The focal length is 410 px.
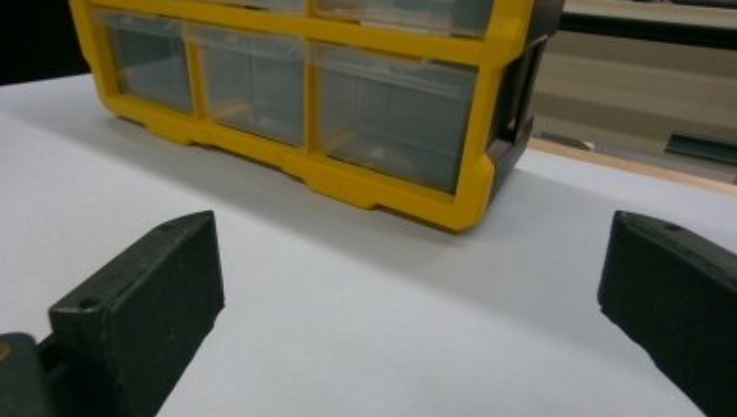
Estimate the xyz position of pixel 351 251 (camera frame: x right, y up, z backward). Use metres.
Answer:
(-0.010, -0.025, -0.247)

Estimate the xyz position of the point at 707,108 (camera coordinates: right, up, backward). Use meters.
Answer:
(0.911, 0.267, -1.083)

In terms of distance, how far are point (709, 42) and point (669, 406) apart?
3.106 ft

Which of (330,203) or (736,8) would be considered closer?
(330,203)

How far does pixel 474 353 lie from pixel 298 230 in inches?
5.17

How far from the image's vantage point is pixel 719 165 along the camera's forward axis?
1128 millimetres

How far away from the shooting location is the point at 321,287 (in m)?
0.22

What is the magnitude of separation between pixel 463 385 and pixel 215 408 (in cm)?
9.8

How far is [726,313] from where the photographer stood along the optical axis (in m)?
0.07

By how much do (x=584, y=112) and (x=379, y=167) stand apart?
46.30 inches

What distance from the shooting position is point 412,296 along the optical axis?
21.6cm

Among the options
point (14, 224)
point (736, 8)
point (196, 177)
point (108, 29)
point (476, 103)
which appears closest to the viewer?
point (476, 103)

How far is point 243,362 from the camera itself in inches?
6.88

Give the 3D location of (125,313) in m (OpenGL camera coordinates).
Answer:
(-0.036, -0.016, -0.061)

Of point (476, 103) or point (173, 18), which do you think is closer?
point (476, 103)

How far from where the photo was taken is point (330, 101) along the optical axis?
287mm

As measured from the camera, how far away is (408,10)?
230 millimetres

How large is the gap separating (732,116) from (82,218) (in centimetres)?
142.1

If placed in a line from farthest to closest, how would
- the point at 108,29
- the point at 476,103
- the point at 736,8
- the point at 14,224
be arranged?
1. the point at 736,8
2. the point at 108,29
3. the point at 14,224
4. the point at 476,103

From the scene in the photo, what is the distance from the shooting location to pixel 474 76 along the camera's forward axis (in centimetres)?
21.9

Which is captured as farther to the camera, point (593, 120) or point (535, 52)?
point (593, 120)

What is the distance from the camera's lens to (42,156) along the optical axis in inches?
13.12

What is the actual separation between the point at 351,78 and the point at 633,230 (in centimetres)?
21.7
